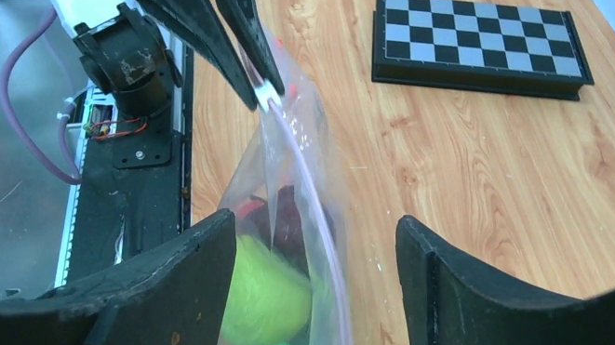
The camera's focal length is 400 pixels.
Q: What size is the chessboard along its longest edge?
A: 12.6 in
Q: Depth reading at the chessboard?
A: 23.2 in
